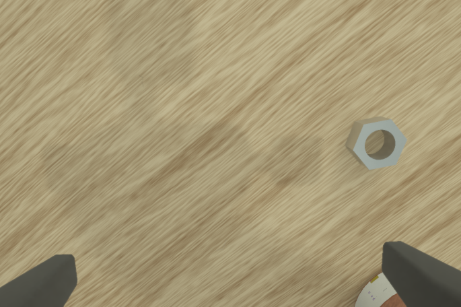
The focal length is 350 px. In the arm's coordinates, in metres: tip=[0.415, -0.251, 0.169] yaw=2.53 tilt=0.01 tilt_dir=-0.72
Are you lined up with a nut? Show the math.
Nut: pixel (387, 147)
Where the gripper would land: (228, 155)
Gap right in the picture: about 0.113 m
Gap up in the picture: about 0.003 m
Picture right, in the arm's axes = (cos(yaw), sin(yaw)) = (cos(2.53), sin(2.53)) = (-0.819, 0.574)
Picture up, in the arm's axes = (-sin(yaw), cos(yaw)) = (-0.574, -0.819)
Move = gap right * picture right + gap up * picture up = 0.113 * (-0.819, 0.574) + 0.003 * (-0.574, -0.819) = (-0.094, 0.062) m
Target = tip + move = (0.415, -0.251) + (-0.094, 0.062) = (0.321, -0.189) m
Distance to move = sqrt((-0.094)^2 + 0.062^2) = 0.113 m
Lined up (within 0.02 m)? 0.113 >= 0.02, so no
